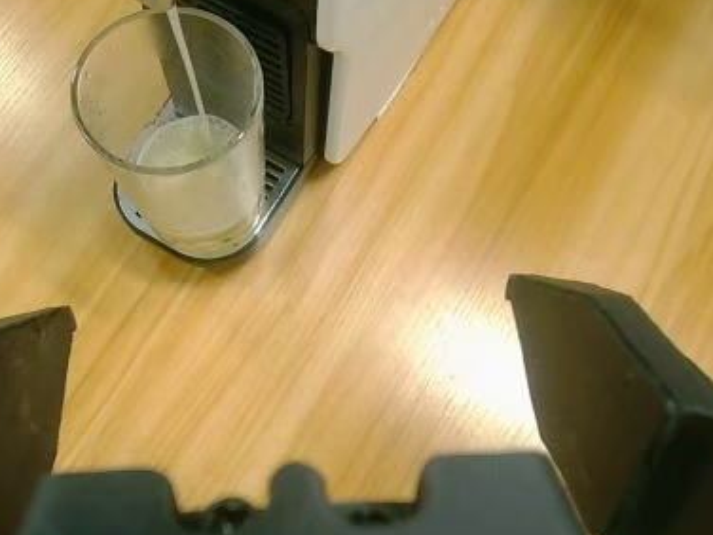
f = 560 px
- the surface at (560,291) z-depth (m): 0.107
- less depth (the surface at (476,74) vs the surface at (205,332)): surface at (205,332)
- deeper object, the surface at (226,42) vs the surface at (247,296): surface at (247,296)
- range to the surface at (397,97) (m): 0.361
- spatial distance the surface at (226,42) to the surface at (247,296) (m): 0.128
